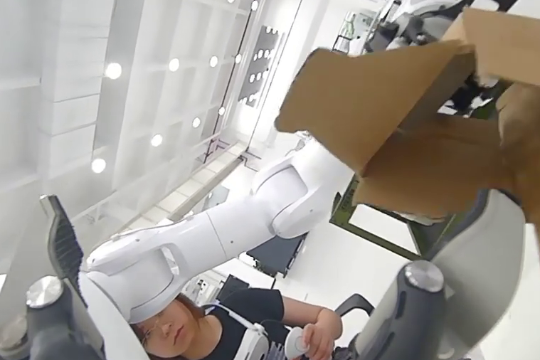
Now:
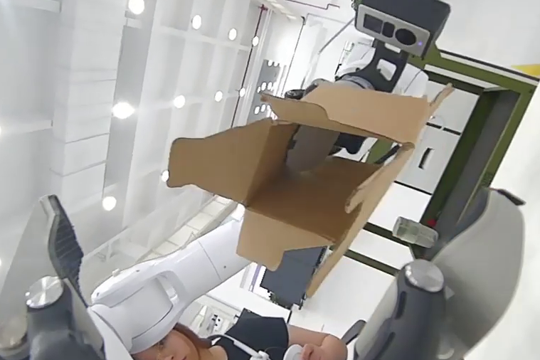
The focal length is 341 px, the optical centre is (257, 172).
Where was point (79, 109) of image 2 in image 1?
[68, 68]
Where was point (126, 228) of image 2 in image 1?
[115, 191]
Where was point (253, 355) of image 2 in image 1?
[249, 327]
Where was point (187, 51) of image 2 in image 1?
[183, 12]
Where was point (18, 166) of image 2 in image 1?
[5, 124]
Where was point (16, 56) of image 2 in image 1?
[2, 7]
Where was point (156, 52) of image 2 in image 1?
[151, 11]
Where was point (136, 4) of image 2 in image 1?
out of view
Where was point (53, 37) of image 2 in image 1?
out of view
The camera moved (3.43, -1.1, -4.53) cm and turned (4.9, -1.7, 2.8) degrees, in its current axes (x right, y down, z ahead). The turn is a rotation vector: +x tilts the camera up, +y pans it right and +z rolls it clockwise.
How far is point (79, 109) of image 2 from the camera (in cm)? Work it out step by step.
Match in image 1: (68, 68)
Lens distortion: small
Without the rotation = (68, 68) rotated by (-4.9, 1.7, -2.8) degrees = (81, 109)
Parallax in x = 81 − 79 = 2 px, too small to triangulate
Depth ≈ 409.8 cm
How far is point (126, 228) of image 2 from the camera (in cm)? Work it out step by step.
Match in image 1: (115, 191)
Lens distortion: small
Without the rotation = (115, 191) rotated by (-4.9, 1.7, -2.8) degrees = (127, 227)
Parallax in x = 127 − 126 = 1 px, too small to triangulate
Depth ≈ 525.9 cm
